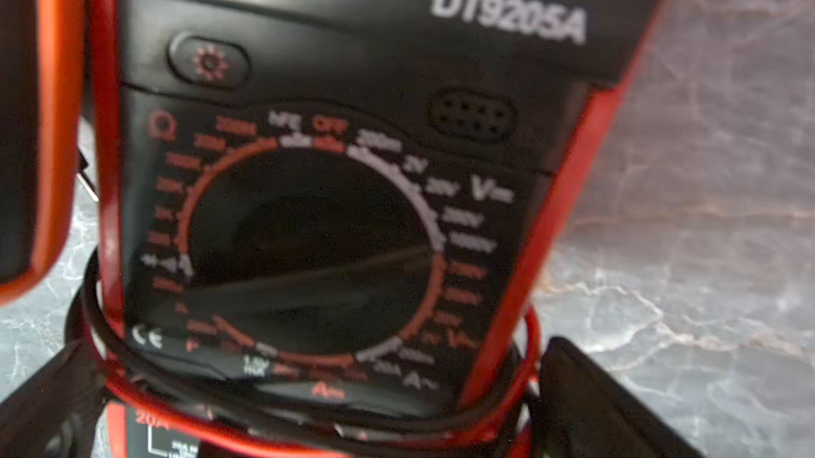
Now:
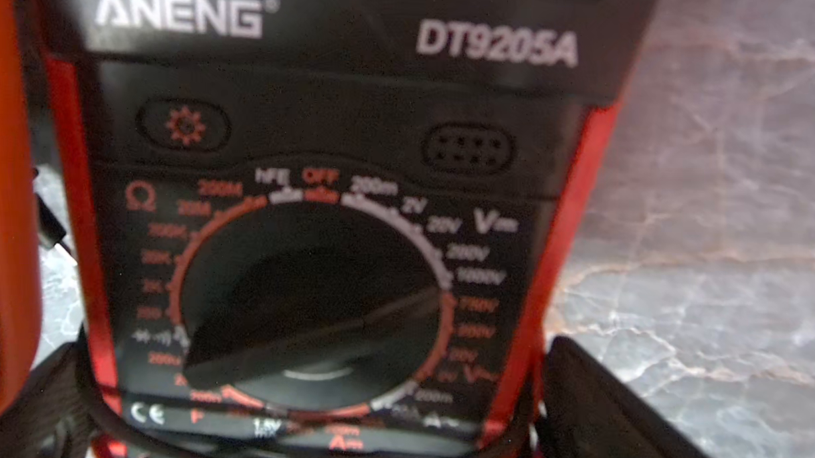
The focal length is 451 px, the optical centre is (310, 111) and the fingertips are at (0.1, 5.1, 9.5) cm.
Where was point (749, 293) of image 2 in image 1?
[731, 252]
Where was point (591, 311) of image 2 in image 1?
[578, 267]
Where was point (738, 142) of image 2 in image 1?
[709, 92]
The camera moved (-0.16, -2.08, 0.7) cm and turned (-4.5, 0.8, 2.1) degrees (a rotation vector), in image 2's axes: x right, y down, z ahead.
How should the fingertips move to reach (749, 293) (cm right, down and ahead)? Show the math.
Match in image 1: (731, 252)
Lens distortion: small
Corrected for the turn = (731, 252) rotated by (4.5, -0.8, -2.1) degrees = (715, 198)
Disparity in y = 198 - 293 = -95 px
Pixels from centre = 198 - 111 = 87 px
Depth = (focal length × move down - pixels from centre × move ahead) / disparity = (451 × (-2.08) - 87 × 0.7) / (-95) = (-938.08 - 60.9) / (-95) = -998.98 / (-95) = 10.5 cm
Right of the camera ≈ 10.2 cm
Down from the camera ≈ 4.0 cm
Offset = (right, down, depth) - fingertips = (10.2, 4.0, 10.5) - (0.1, 5.1, 9.5) = (10.1, -1.1, 1.0) cm
Between the fingers? no
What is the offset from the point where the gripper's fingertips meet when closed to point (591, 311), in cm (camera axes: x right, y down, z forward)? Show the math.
Match in image 1: (578, 267)
Lens distortion: small
Corrected for the turn = (578, 267) rotated by (4.5, -0.8, -2.1) degrees = (568, 218)
Disparity in y = 218 - 311 = -93 px
Pixels from centre = 218 - 111 = 107 px
Depth = (focal length × move down - pixels from centre × move ahead) / disparity = (451 × (-2.08) - 107 × 0.7) / (-93) = (-938.08 - 74.9) / (-93) = -1012.98 / (-93) = 10.9 cm
Right of the camera ≈ 6.8 cm
Down from the camera ≈ 4.5 cm
Offset = (right, down, depth) - fingertips = (6.8, 4.5, 10.9) - (0.1, 5.1, 9.5) = (6.7, -0.6, 1.4) cm
Between the fingers? no
